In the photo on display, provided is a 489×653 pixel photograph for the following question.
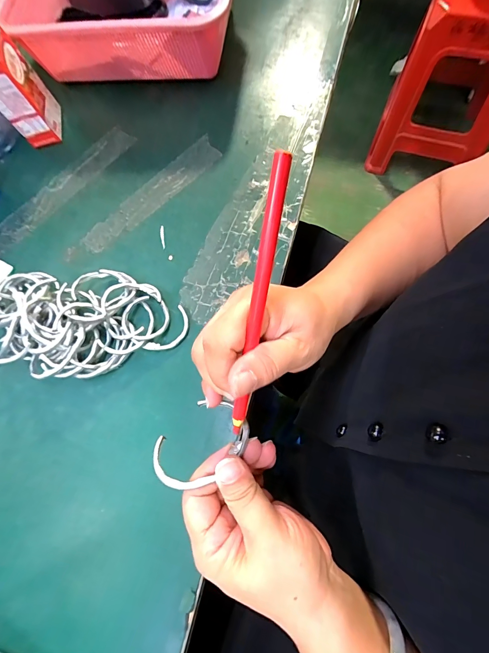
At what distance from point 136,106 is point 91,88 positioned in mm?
81

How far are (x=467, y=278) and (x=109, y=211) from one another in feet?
1.259

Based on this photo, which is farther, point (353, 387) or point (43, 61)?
point (43, 61)

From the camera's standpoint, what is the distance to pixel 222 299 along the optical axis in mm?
331

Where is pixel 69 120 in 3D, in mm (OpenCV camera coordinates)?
(-239, -282, 451)

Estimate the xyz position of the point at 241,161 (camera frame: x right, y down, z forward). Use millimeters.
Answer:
(-1, -202, 391)

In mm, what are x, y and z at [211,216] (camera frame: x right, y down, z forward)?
(-37, -127, 369)

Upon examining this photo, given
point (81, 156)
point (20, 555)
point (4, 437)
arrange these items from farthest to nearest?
point (81, 156), point (4, 437), point (20, 555)

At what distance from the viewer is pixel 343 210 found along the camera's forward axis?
48.61 inches

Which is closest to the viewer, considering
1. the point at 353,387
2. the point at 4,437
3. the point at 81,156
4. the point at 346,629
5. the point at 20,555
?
the point at 346,629

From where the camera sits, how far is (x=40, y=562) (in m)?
0.276

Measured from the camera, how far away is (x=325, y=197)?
1227 millimetres

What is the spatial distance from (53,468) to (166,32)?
48.4cm

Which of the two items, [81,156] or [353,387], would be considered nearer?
[353,387]

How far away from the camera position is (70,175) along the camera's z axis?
0.420 metres

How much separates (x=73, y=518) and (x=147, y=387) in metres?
0.133

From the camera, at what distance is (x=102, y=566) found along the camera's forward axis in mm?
269

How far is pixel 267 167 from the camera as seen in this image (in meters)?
0.378

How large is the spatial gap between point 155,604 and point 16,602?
0.125 m

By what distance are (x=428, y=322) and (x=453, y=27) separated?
1.075 metres

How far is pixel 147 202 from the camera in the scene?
0.389m

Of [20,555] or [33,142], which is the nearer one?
[20,555]

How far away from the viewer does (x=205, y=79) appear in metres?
0.432
